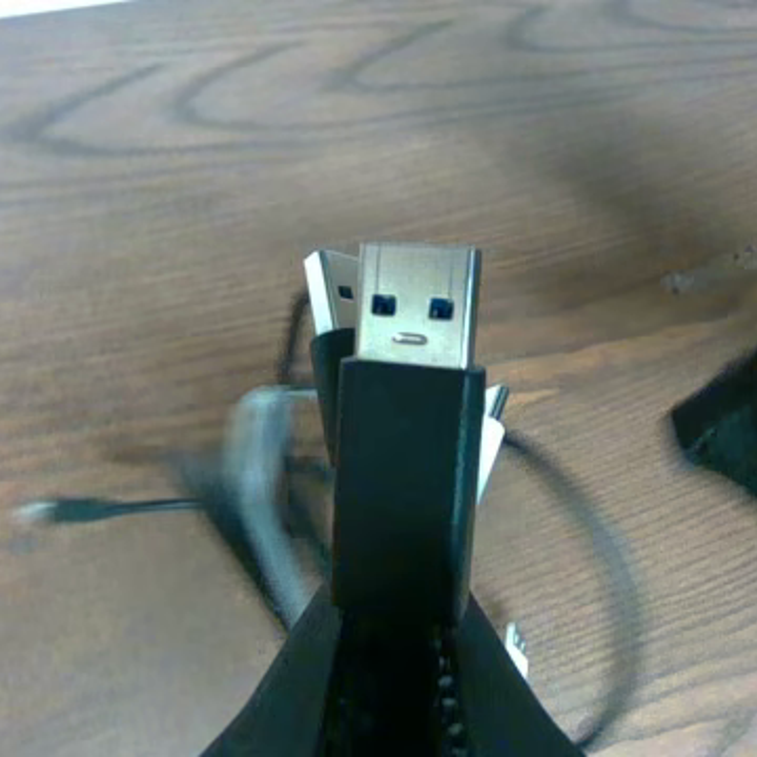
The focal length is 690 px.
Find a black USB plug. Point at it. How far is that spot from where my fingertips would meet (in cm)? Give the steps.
Where the fingertips would meet: at (389, 621), depth: about 9.5 cm
Black USB plug: at (413, 385), depth: about 8.4 cm
Ahead = object depth - fingertip depth = 8.4 - 9.5 = -1.1 cm
Right of the fingertips: about 0.3 cm
Down from the fingertips: about -3.3 cm
Total distance = sqrt(ahead^2 + right^2 + down^2) = sqrt((-1.1)^2 + 0.3^2 + (-3.3)^2) = 3.5 cm
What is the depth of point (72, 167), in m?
0.40
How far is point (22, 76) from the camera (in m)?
0.43
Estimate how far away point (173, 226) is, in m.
0.40
